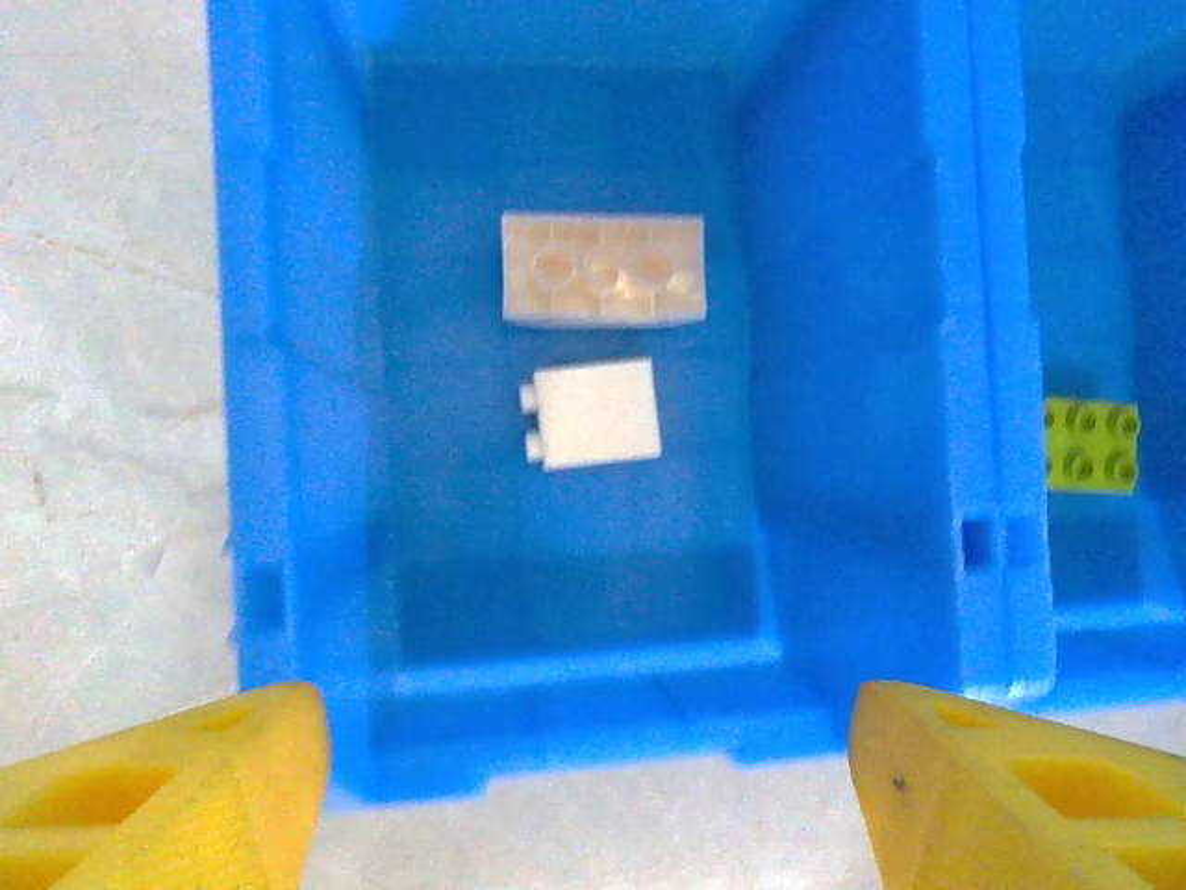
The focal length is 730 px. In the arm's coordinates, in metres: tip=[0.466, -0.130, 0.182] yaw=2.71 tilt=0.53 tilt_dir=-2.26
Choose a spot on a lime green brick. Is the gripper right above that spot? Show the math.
Lime green brick: at (1092, 445)
Going straight down, the gripper lands at: (518, 580)
Error right in the picture ≈ 0.198 m
Error up in the picture ≈ 0.044 m
Picture right, in the arm's axes = (cos(yaw), sin(yaw)) = (cos(2.71), sin(2.71)) = (-0.908, 0.418)
Picture up, in the arm's axes = (-sin(yaw), cos(yaw)) = (-0.418, -0.908)
Move = error right × picture right + error up × picture up = 0.198 × (-0.908, 0.418) + 0.044 × (-0.418, -0.908) = (-0.198, 0.043) m
New position = tip + move = (0.466, -0.130) + (-0.198, 0.043) = (0.268, -0.087) m
Length of the move = √((-0.198)² + 0.043²) = 0.203 m
Lined up (within 0.02 m)? 0.203 ≥ 0.02, so no
